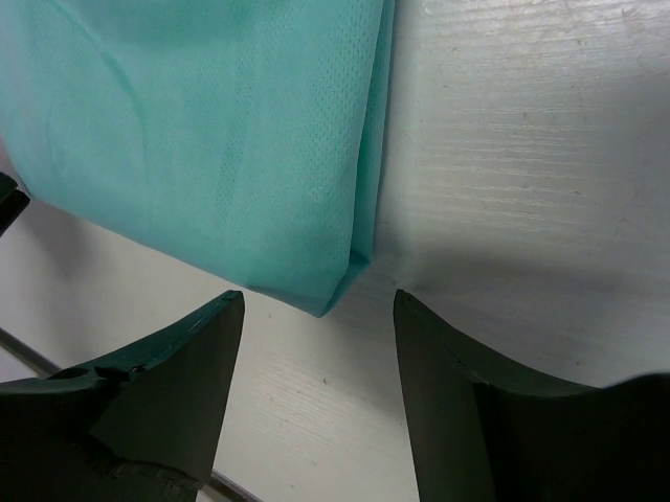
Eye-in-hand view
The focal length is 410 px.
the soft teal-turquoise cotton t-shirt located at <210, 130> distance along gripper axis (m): 0.055
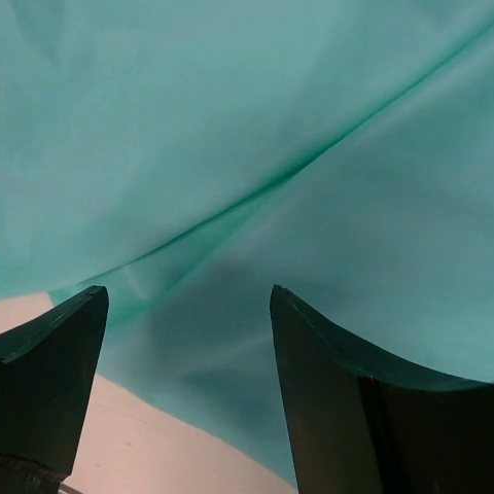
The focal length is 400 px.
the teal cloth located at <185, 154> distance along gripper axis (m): 0.074
